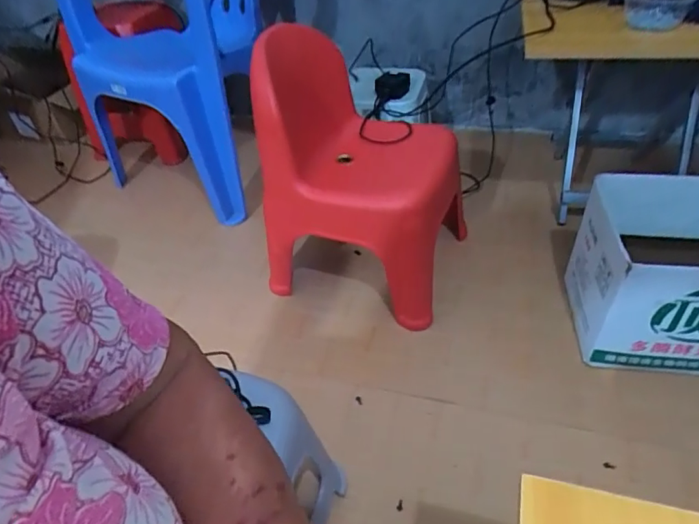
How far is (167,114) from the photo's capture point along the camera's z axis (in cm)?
117.6

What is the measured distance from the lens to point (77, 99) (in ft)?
4.91

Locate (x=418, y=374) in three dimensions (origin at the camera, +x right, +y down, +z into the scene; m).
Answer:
(0.141, 0.231, 1.016)

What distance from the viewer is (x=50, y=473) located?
0.579 ft

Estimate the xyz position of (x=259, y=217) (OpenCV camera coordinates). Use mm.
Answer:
(-231, -116, 1278)

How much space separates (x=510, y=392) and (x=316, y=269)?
545 mm

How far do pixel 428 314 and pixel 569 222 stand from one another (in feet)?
2.02

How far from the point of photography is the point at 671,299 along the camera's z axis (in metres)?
0.87

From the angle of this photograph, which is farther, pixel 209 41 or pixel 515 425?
pixel 209 41

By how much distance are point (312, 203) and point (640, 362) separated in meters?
0.73

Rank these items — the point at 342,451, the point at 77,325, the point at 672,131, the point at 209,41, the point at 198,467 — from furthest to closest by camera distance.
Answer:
the point at 672,131, the point at 209,41, the point at 342,451, the point at 198,467, the point at 77,325

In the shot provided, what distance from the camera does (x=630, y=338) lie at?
946 mm

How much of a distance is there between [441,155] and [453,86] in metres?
0.57

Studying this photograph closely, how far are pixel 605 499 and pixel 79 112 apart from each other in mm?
1651

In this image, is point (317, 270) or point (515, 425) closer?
point (515, 425)

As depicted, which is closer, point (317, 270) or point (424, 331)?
point (424, 331)

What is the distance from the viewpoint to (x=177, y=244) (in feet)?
5.10

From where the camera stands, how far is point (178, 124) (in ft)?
3.88

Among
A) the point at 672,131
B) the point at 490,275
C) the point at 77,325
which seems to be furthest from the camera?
the point at 672,131

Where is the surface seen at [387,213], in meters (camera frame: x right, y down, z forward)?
(0.072, -0.092, 0.943)

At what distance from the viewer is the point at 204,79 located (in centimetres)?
113.7

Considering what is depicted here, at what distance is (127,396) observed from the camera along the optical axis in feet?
0.83

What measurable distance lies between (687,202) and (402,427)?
0.78m
